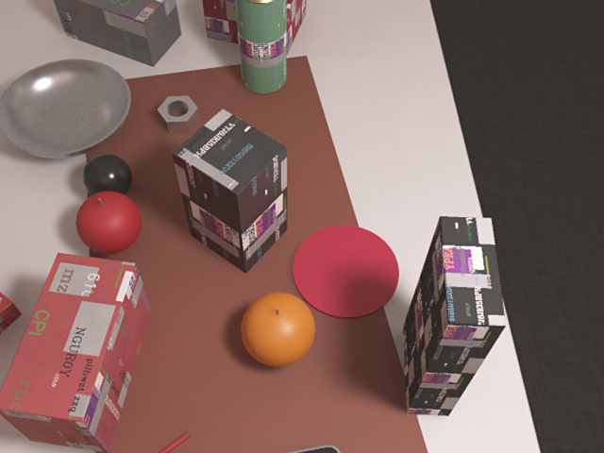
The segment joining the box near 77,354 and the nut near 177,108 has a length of 34 centimeters.
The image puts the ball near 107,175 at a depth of 64 centimeters.
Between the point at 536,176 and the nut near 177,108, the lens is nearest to the nut near 177,108.
